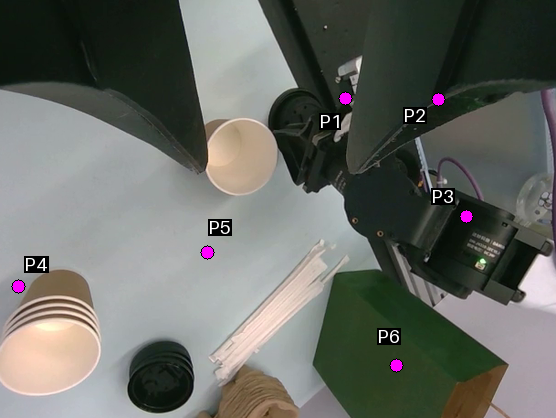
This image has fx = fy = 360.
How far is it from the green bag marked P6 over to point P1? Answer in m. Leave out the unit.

0.398

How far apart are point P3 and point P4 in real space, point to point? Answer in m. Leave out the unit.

0.499

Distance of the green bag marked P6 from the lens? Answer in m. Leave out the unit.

0.517

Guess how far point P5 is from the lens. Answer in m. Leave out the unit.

0.525

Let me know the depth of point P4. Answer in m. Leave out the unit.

0.426

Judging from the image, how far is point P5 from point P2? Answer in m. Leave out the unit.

0.478

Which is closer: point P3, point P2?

point P2

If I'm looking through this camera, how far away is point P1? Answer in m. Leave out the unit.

0.315

